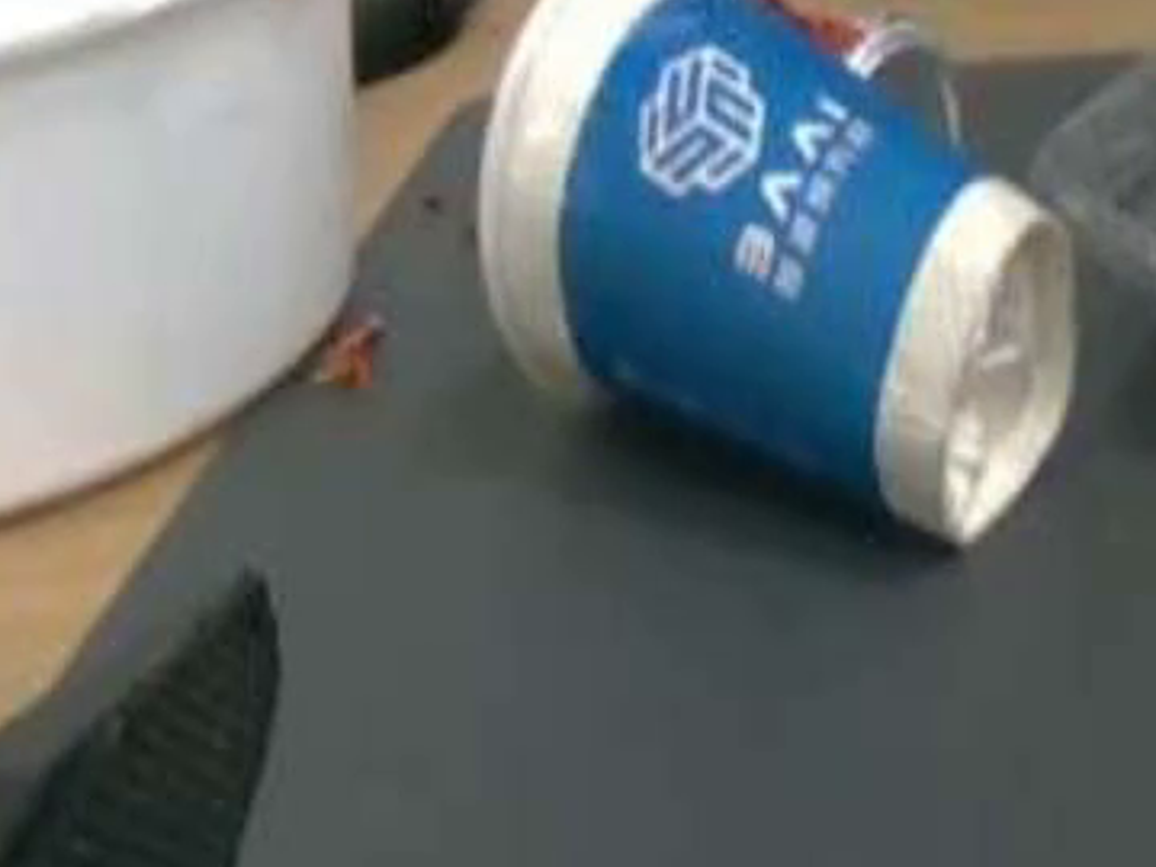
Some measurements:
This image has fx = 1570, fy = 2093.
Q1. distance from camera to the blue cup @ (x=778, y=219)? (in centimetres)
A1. About 31.9 centimetres.

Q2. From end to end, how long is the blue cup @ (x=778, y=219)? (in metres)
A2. About 0.137 metres.

